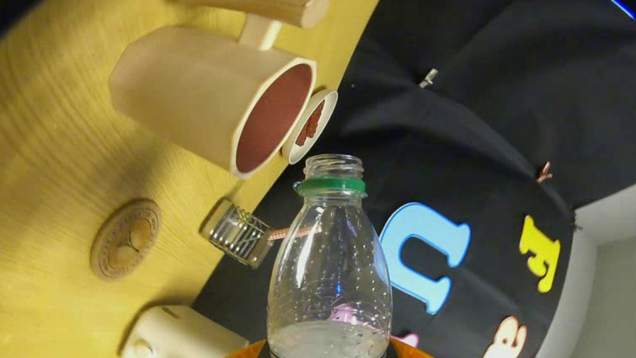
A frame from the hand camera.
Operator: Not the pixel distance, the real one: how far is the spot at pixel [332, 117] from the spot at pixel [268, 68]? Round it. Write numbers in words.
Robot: eighty-four centimetres
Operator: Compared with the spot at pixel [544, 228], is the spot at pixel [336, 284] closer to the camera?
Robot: yep
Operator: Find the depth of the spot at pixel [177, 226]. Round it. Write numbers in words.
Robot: thirty-two centimetres
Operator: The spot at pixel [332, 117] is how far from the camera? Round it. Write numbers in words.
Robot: ninety-four centimetres
